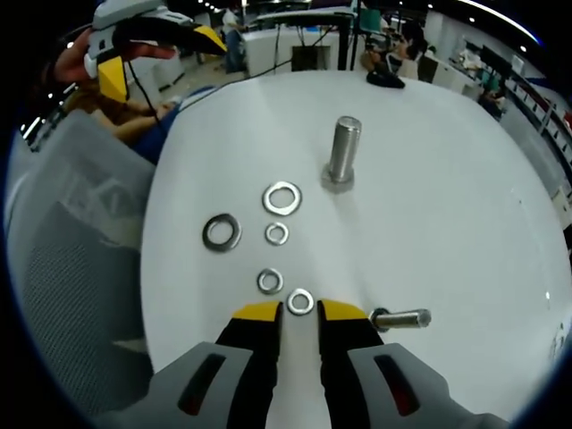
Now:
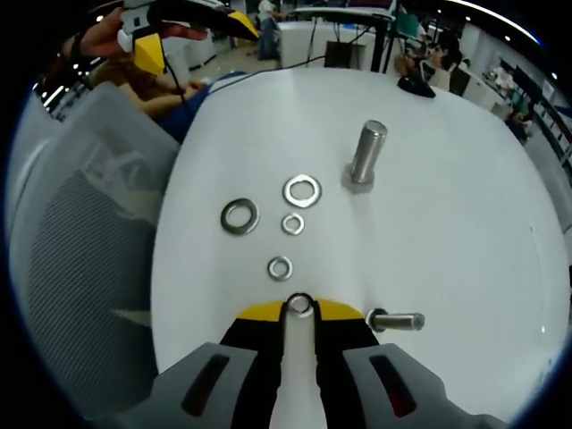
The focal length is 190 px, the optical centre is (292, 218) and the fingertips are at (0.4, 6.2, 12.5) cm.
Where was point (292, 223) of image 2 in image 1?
[276, 233]
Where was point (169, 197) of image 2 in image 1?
[149, 219]
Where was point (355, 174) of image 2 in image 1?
[334, 174]
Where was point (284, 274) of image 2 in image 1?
[275, 286]
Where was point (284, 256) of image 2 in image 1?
[272, 267]
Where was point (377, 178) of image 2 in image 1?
[357, 174]
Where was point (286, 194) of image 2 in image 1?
[266, 203]
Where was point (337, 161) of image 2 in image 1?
[314, 163]
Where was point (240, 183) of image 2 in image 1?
[218, 197]
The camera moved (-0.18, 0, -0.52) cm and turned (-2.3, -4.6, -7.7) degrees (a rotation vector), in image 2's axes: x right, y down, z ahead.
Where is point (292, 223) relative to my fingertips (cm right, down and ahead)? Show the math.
Match in image 1: (276, 233)
Lens distortion: small
Corrected for the turn = (276, 233) rotated by (2.3, 4.6, 7.7) degrees = (290, 224)
Shift in x = 290 - 292 = -2 px, too small to triangulate
Depth by eye ≈ 15.9 cm
Right of the camera = (x - centre x) · depth / focal length = (292 - 292) · 15.9 / 190 = 0.0 cm
Down from the camera = (y - centre y) · depth / focal length = (223 - 218) · 15.9 / 190 = 0.4 cm
From the fingertips = (right, down, depth) - fingertips = (0.0, 0.4, 15.9) - (0.4, 6.2, 12.5) = (-0.4, -5.8, 3.4) cm
Would the fingertips close on that exact spot? no
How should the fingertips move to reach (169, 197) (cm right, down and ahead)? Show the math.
Match in image 1: (149, 219)
Lens distortion: too large to triangulate
Depth by eye ≈ 18.2 cm
Right of the camera ≈ -13.9 cm
Down from the camera ≈ -2.5 cm
From the fingertips = (right, down, depth) - fingertips = (-13.9, -2.5, 18.2) - (0.4, 6.2, 12.5) = (-14.3, -8.7, 5.7) cm
Would the fingertips close on that exact spot? no
